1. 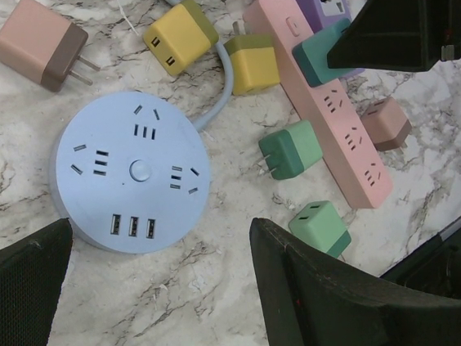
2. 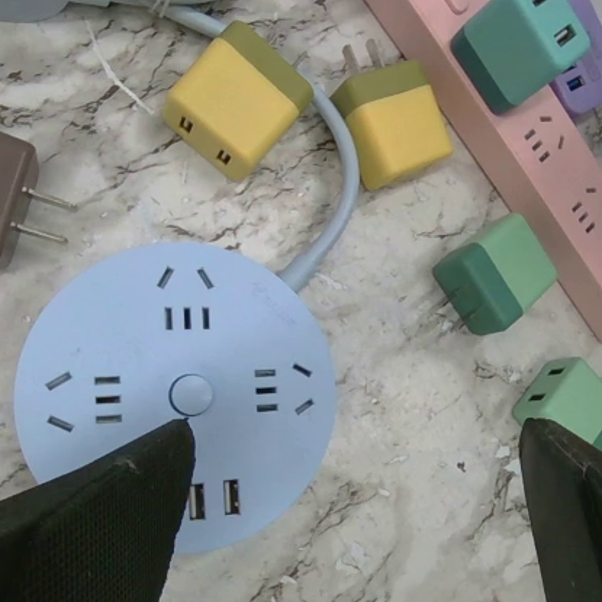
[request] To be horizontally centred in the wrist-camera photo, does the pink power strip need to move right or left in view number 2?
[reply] left
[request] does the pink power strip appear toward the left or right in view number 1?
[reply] right
